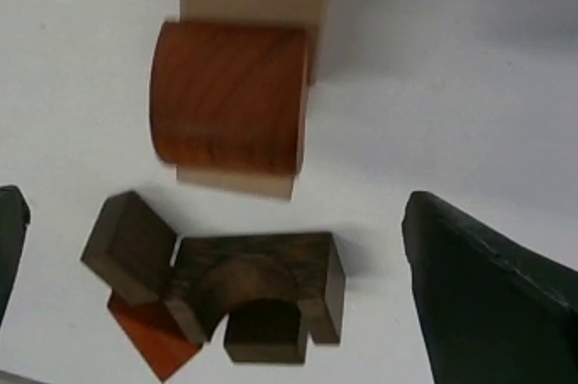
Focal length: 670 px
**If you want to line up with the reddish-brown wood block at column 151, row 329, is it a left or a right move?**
left

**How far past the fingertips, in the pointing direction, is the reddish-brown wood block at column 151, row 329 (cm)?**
approx. 2.1 cm

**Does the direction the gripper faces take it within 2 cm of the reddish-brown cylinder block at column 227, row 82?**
no

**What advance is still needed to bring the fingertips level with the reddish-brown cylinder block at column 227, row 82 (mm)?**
approx. 7 mm

